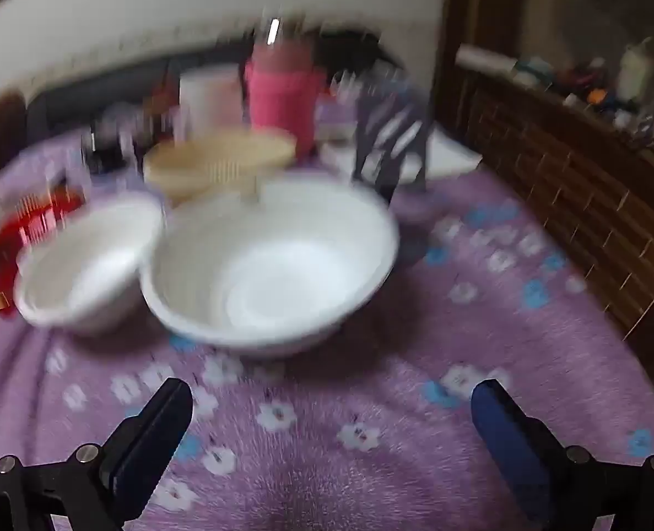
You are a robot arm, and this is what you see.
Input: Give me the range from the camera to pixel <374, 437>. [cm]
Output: About 19.0 centimeters
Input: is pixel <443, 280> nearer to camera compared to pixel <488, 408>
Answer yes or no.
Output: No
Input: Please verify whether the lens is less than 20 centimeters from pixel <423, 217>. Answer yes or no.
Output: No
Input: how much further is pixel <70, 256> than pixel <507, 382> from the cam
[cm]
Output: About 3.6 centimeters
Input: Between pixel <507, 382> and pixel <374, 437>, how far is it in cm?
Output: About 10.9 centimeters
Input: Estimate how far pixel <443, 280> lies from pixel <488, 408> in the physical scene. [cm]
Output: About 21.2 centimeters
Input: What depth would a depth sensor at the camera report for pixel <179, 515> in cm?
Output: About 14.3 centimeters
